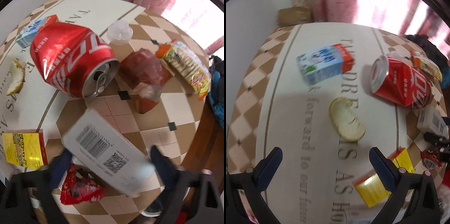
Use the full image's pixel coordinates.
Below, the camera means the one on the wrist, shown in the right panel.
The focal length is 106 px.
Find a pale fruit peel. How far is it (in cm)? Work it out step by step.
Location: (346, 119)
Opposite edges: (335, 98), (356, 141)
Size in pixels = √((356 − 335)² + (141 − 98)²) = 48 px
Physical size ≈ 7.2 cm
Depth = focal length × physical size ÷ size in pixels = 106 × 7.2 ÷ 48 = 15.9 cm
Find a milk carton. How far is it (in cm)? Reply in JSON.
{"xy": [326, 63], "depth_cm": 14.7}
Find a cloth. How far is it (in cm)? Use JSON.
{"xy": [290, 112], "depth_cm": 16.4}
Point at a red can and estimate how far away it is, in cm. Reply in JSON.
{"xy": [402, 83], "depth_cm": 11.8}
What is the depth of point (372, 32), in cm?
20.9
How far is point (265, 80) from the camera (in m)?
0.184
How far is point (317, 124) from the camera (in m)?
0.157
